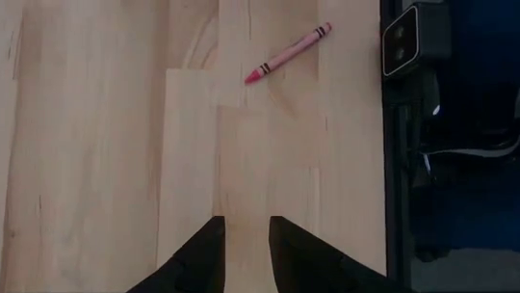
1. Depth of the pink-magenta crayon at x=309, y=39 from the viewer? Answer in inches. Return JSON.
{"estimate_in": 11.2}
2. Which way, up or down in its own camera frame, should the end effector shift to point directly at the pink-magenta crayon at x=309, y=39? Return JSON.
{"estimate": "up"}
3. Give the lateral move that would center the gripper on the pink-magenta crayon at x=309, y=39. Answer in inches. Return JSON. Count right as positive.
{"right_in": 2.7}
